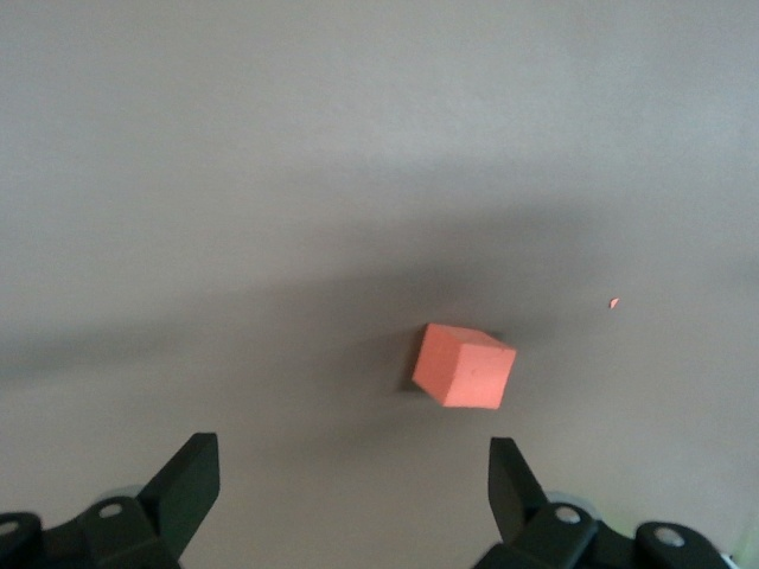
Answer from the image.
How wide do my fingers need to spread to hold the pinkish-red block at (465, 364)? 83 mm
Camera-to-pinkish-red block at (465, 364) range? 397 mm
